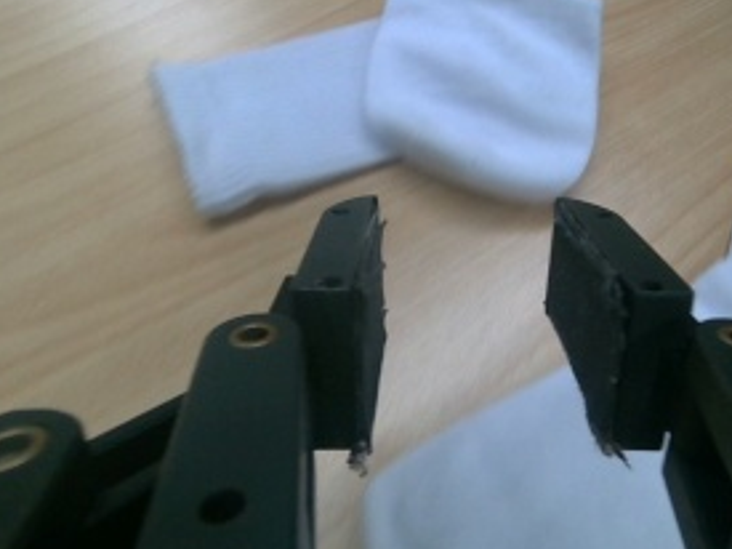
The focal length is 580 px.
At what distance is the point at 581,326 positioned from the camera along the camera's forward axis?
9.2 centimetres

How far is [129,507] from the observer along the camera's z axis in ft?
0.22

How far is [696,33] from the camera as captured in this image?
0.23 meters

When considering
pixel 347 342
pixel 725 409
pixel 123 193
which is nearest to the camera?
pixel 725 409

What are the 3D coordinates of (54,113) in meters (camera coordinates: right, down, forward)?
(-0.113, -0.059, 0.223)

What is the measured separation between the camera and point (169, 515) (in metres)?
0.05

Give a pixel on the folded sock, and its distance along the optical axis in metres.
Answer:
(483,67), 0.203 metres

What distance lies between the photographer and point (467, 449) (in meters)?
0.16

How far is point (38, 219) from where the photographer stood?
0.20m

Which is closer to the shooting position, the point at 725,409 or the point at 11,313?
the point at 725,409

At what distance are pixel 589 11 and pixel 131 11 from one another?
18.5 cm

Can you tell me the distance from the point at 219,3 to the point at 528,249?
0.17 meters

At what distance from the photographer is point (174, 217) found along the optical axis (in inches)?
7.85

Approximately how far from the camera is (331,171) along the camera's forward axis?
200 millimetres

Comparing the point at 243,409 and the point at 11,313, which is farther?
the point at 11,313

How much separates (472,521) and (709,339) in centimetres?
9.9

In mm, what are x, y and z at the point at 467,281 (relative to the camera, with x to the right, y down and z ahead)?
(33, 2, 182)

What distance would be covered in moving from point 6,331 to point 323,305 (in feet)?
0.47
